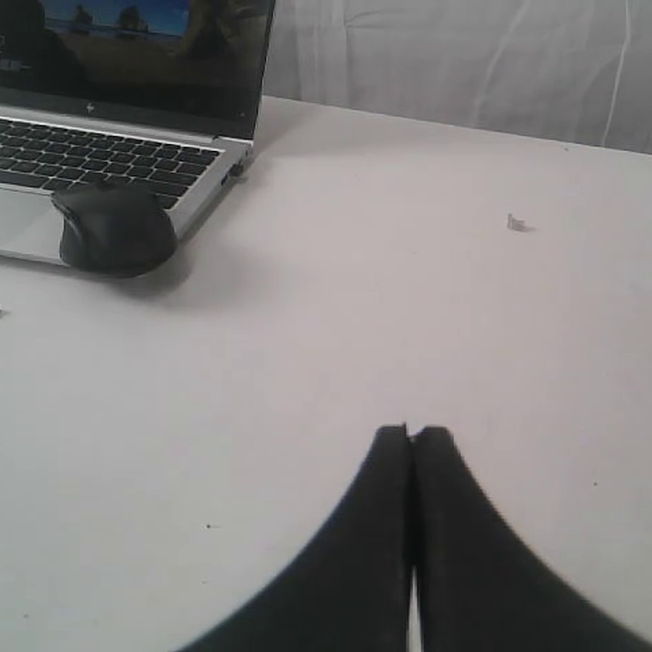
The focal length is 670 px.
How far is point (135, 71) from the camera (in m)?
0.57
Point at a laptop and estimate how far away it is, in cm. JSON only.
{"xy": [121, 91], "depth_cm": 57.8}
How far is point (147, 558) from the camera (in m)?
0.27
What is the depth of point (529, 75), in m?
0.72
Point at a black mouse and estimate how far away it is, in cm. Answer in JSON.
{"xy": [117, 234], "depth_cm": 40.1}
